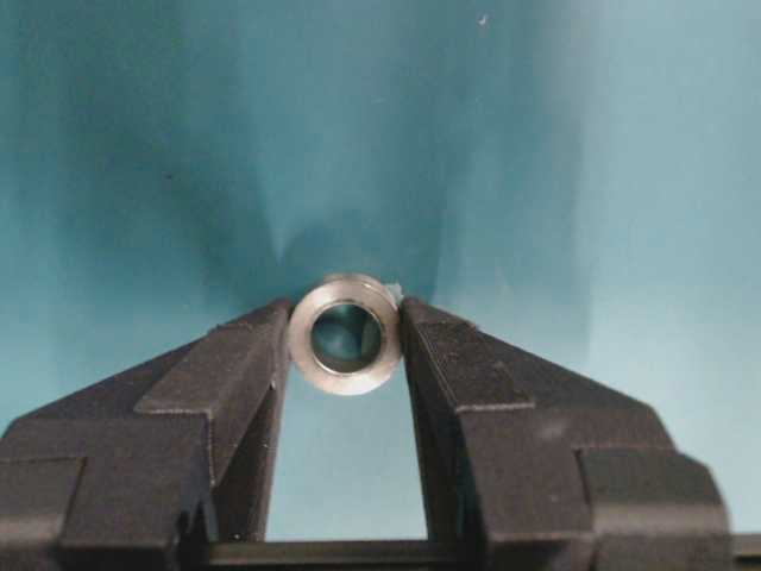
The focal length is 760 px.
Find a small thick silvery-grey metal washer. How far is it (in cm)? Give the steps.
Position in the image: (360, 290)
Opposite edges: (344, 274), (344, 394)
Apparent size = 394 - 274 = 120 px
Actual size ≈ 2.3 cm
Depth = focal length * actual size / apparent size = 760 * 2.3 / 120 = 14.6 cm
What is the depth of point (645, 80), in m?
0.142
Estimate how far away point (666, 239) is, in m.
0.148
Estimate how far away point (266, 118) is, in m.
0.141
